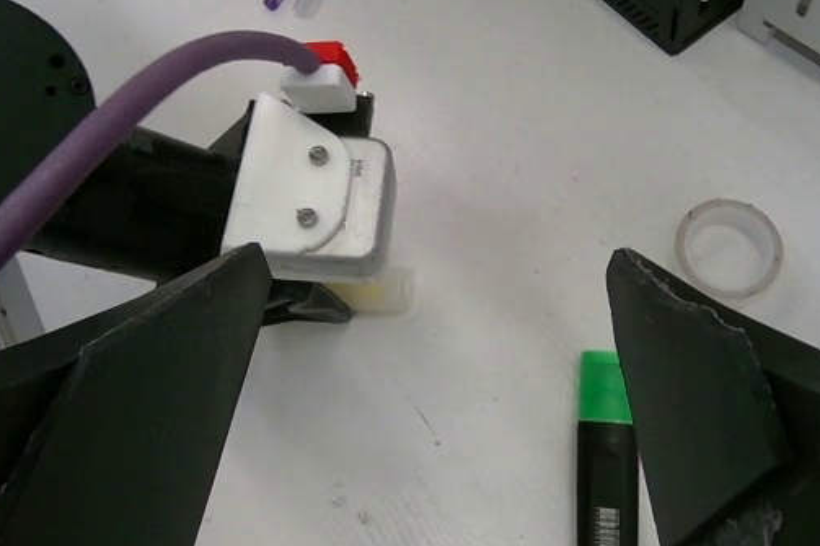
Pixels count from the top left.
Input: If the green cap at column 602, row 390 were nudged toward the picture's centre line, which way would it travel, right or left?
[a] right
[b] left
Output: [b]
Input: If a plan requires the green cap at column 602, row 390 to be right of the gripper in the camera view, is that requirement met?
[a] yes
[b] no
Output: [a]
